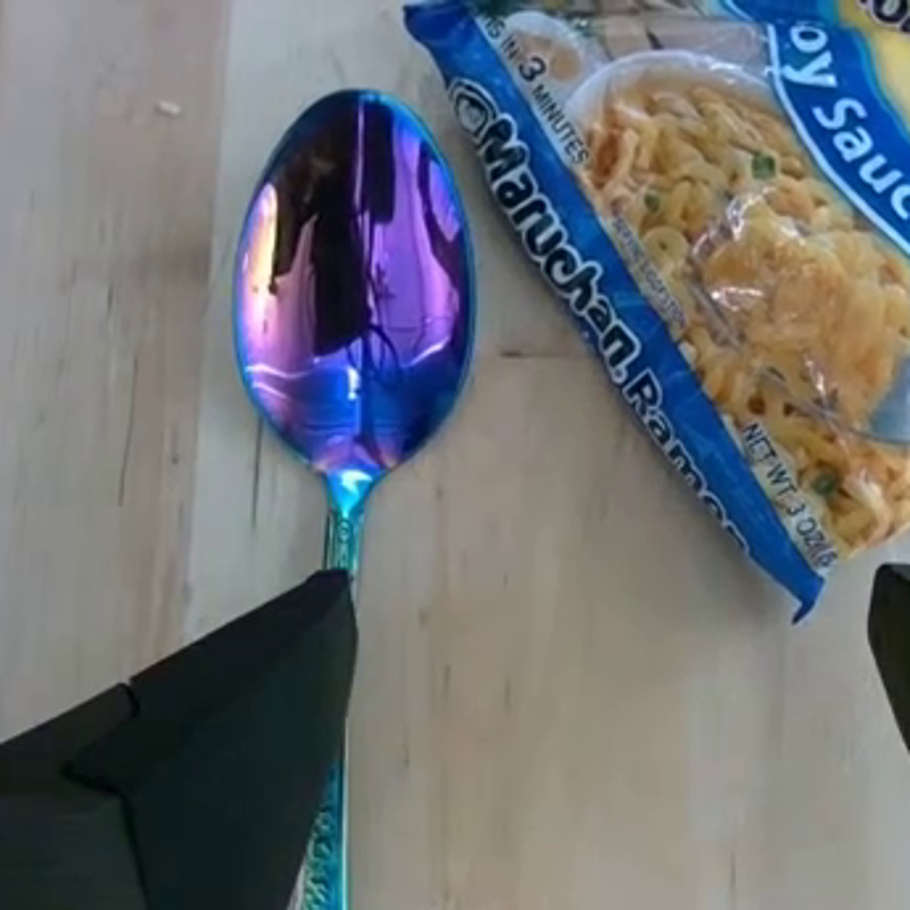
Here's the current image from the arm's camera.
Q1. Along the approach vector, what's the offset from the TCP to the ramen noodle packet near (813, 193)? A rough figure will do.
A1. 6 cm

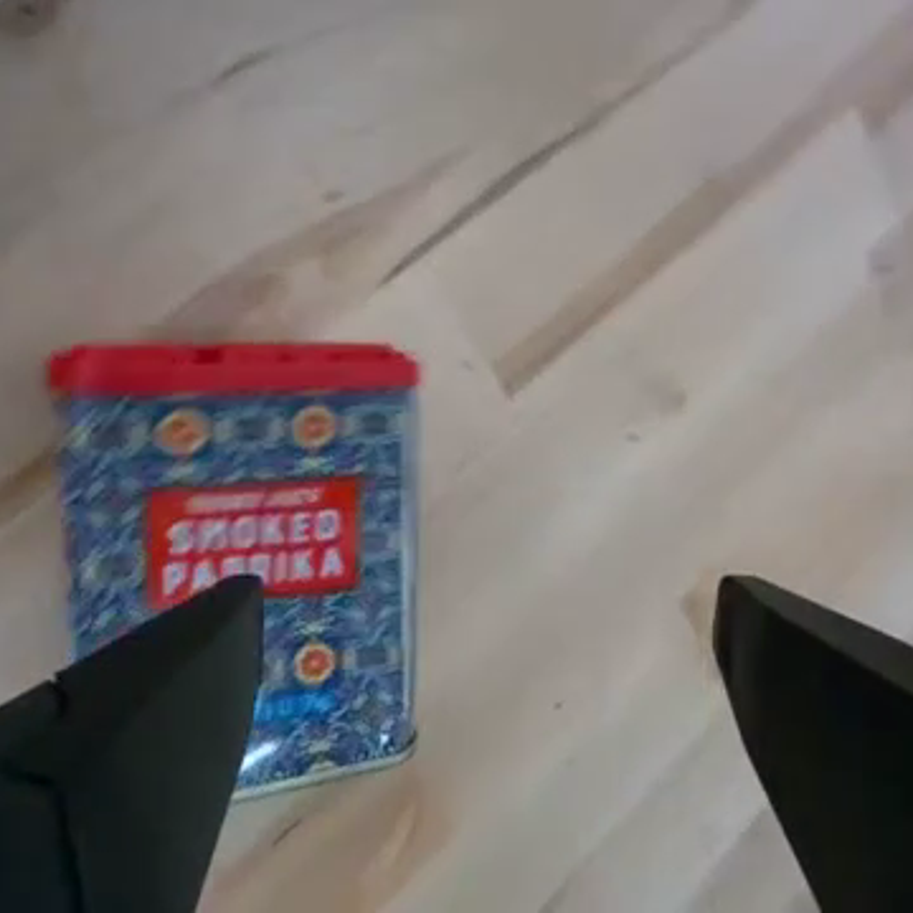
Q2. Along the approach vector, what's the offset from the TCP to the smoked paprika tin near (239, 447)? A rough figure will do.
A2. 4 cm

